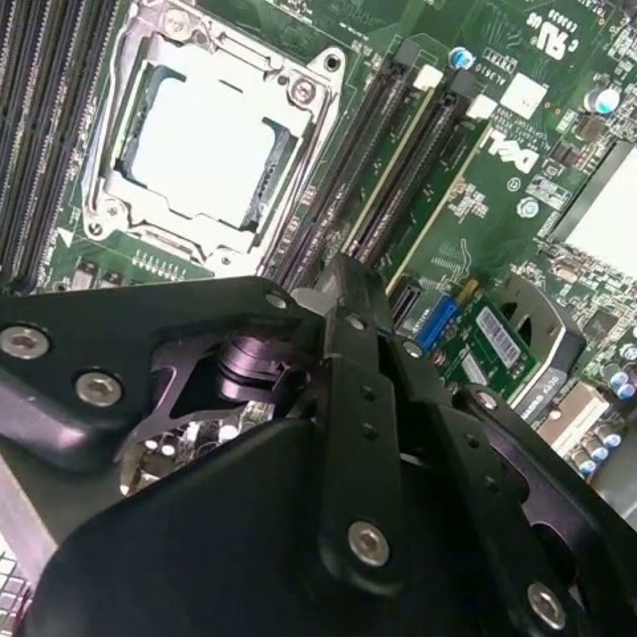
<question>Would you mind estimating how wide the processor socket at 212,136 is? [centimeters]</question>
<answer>about 7.4 cm</answer>
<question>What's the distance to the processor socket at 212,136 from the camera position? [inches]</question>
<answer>about 7.3 in</answer>
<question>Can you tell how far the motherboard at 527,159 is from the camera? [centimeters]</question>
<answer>about 19.7 cm</answer>
